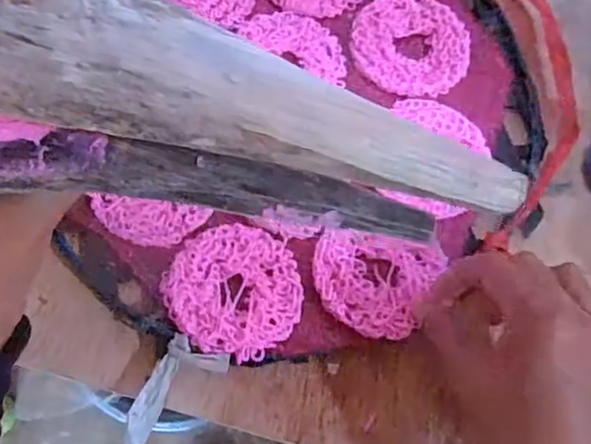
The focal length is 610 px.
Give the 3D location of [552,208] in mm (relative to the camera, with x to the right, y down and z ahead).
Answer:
(159, -10, 434)

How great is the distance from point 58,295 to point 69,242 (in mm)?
34

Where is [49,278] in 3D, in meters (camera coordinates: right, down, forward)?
(-0.153, 0.035, 0.358)

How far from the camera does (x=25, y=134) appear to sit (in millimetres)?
191

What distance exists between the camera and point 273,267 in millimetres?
375

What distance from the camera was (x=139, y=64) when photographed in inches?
6.45

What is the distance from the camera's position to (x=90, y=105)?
6.44 inches

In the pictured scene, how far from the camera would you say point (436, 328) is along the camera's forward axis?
14.16 inches

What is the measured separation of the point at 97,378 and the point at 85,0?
25.1 centimetres

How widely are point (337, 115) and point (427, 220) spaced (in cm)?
6.2

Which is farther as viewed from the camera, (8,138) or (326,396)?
(326,396)

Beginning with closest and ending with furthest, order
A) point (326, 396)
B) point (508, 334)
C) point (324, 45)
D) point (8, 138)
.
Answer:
1. point (8, 138)
2. point (508, 334)
3. point (326, 396)
4. point (324, 45)

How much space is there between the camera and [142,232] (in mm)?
368

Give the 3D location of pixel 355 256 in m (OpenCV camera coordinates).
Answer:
(0.033, 0.020, 0.391)

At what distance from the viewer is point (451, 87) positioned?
0.438 metres

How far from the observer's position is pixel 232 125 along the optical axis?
174 mm

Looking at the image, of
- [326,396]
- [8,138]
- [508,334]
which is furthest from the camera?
[326,396]

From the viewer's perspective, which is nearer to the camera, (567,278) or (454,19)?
(567,278)

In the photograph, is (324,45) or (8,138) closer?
(8,138)

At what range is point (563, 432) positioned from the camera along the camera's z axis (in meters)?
0.315

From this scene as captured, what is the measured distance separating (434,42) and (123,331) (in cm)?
28.8

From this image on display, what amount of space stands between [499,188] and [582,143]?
283 millimetres

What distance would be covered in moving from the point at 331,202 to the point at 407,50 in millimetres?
253
